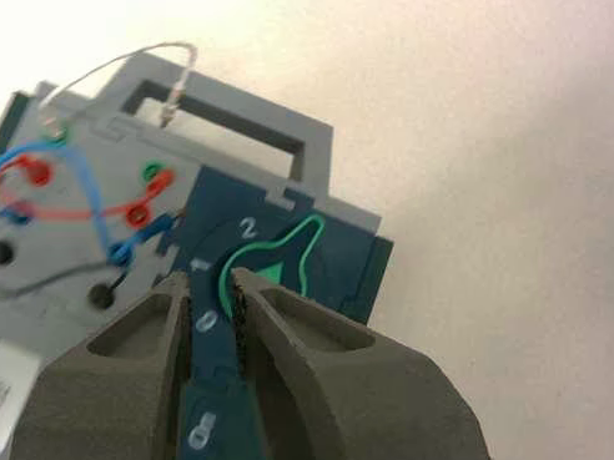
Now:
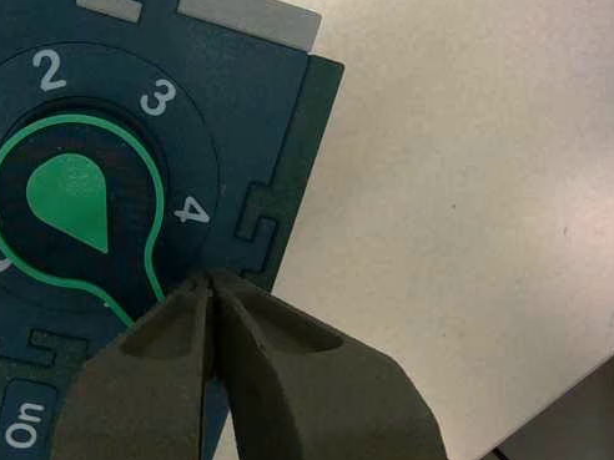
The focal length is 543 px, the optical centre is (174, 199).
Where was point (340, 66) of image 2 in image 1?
[391, 243]
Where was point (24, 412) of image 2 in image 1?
[202, 422]
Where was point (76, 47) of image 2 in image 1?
[261, 218]
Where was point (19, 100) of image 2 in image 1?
[231, 240]
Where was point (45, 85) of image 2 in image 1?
[245, 235]
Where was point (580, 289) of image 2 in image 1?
[581, 446]
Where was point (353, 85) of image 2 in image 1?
[397, 271]
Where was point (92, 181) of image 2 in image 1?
[273, 277]
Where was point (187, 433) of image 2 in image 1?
on the gripper
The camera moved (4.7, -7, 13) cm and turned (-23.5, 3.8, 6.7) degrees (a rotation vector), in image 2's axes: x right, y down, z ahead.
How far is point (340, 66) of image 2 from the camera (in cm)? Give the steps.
Same point in image 1: (391, 243)
Lens distortion: small
Corrected for the turn = (391, 243) rotated by (23.5, -3.8, -6.7) degrees = (352, -10)
Shift in y = -10 - 66 = -76 px
Pixels from centre = -10 - 199 = -209 px
Depth = (focal length * move down - pixels from centre * move ahead) / shift = (543 * (-7) - (-209) * 13) / (-76) = (-3801 - (-2717)) / (-76) = -1084 / (-76) = 14.3 cm
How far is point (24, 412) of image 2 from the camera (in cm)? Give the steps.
Same point in image 1: (202, 422)
Lens distortion: small
Corrected for the turn = (202, 422) rotated by (23.5, -3.8, -6.7) degrees = (176, 186)
Shift in y = 186 - 412 = -226 px
Pixels from centre = 186 - 199 = -13 px
Depth = (focal length * move down - pixels from centre * move ahead) / shift = (543 * (-7) - (-13) * 13) / (-226) = (-3801 - (-169)) / (-226) = -3632 / (-226) = 16.1 cm
